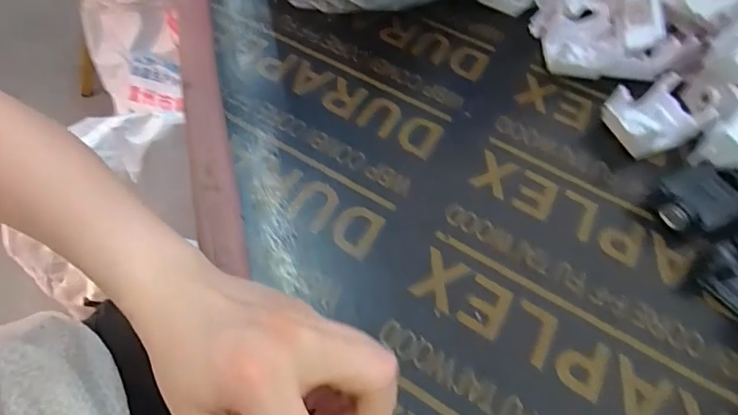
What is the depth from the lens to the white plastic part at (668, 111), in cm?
37.1
